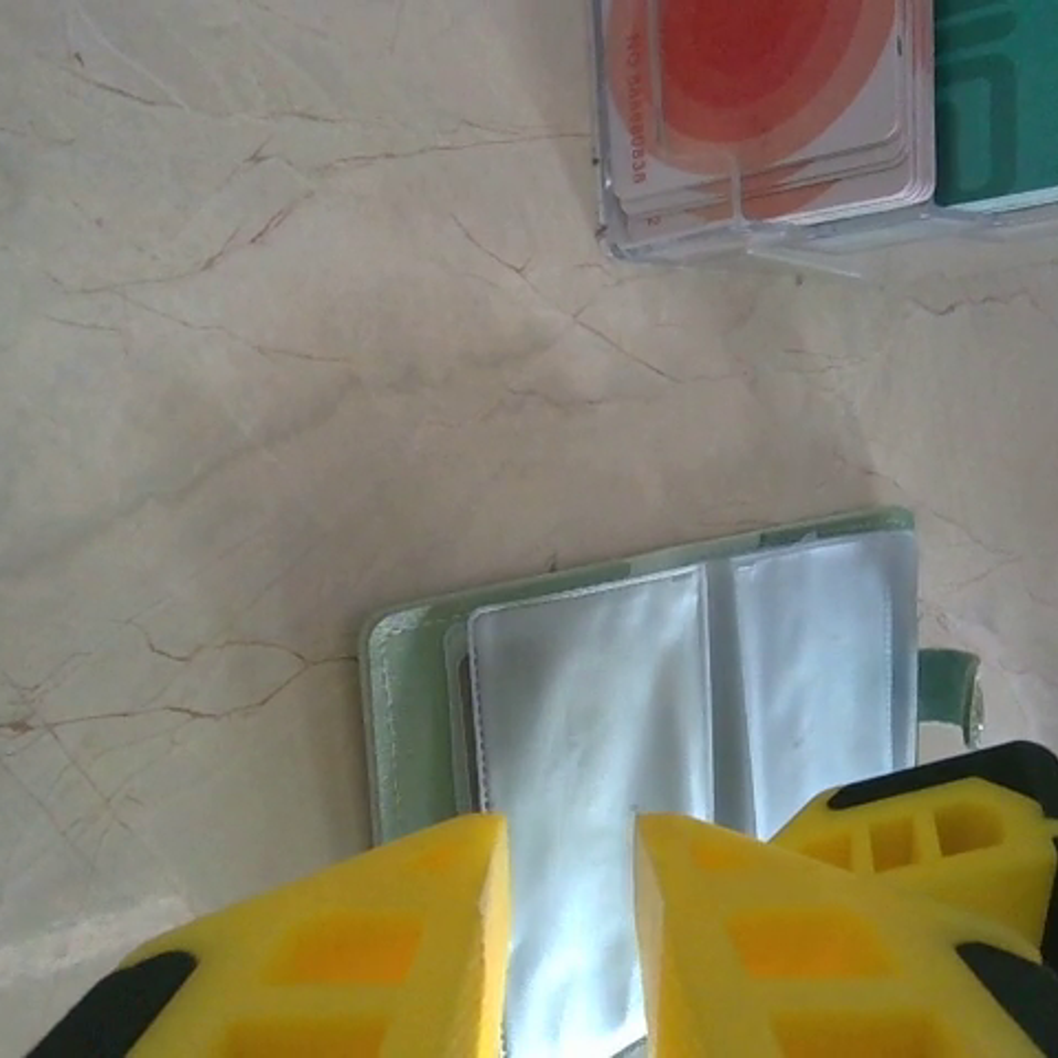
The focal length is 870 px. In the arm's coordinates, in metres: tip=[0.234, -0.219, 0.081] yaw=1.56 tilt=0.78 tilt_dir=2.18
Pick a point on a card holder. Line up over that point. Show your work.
Card holder: pixel (413, 704)
Going straight down, the gripper lands at: (325, 737)
Gap right in the image ~ 0.016 m
Gap up in the image ~ 0.003 m
Image right, in the arm's axes = (cos(yaw), sin(yaw)) = (cos(1.56), sin(1.56)) = (0.011, 1.000)
Image up, in the arm's axes = (-sin(yaw), cos(yaw)) = (-1.000, 0.011)
Move = gap right * image right + gap up * image up = 0.016 * (0.011, 1.000) + 0.003 * (-1.000, 0.011) = (-0.003, 0.016) m
Target = tip + move = (0.234, -0.219) + (-0.003, 0.016) = (0.231, -0.203) m
Distance to move = sqrt((-0.003)**2 + 0.016**2) = 0.016 m
Lined up before the move (within 0.02 m)? 0.016 < 0.02, so yes
